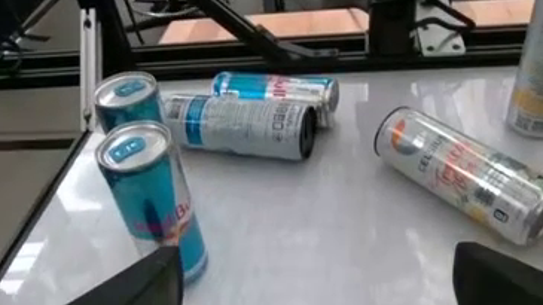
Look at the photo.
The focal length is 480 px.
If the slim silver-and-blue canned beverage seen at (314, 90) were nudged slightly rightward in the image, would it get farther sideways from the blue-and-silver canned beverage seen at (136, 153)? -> yes
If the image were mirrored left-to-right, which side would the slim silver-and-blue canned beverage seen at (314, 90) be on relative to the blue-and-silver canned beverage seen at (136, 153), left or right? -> left
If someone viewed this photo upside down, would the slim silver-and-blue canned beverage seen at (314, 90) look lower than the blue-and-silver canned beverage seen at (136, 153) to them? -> yes
